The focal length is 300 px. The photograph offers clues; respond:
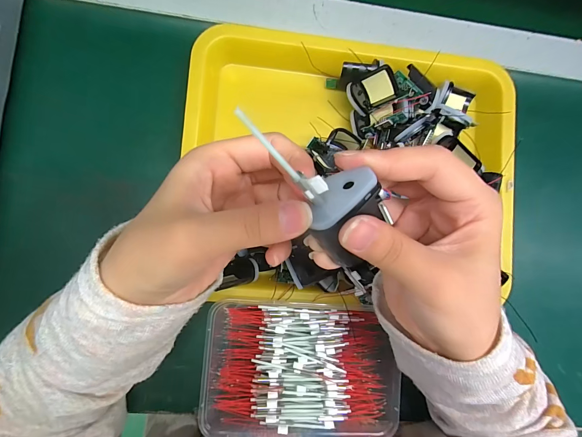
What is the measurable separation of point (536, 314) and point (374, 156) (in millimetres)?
396

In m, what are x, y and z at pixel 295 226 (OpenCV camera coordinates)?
(0.002, 0.003, 0.125)

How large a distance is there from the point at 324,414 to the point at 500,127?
32.8 centimetres

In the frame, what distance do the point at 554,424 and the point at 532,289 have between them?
0.678ft

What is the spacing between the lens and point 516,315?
15.39 inches

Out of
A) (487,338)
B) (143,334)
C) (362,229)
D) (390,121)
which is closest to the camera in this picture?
(362,229)

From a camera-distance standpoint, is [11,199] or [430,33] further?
[430,33]

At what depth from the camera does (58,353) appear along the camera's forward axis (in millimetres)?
160

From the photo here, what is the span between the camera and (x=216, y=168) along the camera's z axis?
142 millimetres

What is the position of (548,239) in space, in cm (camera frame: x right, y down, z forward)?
(31.4, 2.6, 36.6)

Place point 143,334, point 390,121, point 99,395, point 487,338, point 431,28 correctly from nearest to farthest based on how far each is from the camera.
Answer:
point 487,338 → point 143,334 → point 99,395 → point 390,121 → point 431,28

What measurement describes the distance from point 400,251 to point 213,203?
0.092 metres

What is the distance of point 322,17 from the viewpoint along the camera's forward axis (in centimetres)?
33.2

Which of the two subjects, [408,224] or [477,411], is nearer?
[408,224]

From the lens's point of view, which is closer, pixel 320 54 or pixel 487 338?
pixel 487 338

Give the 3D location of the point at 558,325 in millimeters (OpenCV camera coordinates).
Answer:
(315, 125, 354)

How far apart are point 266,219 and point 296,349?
0.187m

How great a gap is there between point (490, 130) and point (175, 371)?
1.346 feet

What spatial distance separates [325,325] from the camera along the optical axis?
0.896 feet

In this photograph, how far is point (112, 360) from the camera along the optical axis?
159mm

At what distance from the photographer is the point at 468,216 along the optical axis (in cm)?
13.4

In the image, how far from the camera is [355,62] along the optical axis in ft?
0.964

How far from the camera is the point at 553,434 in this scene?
21.6 centimetres
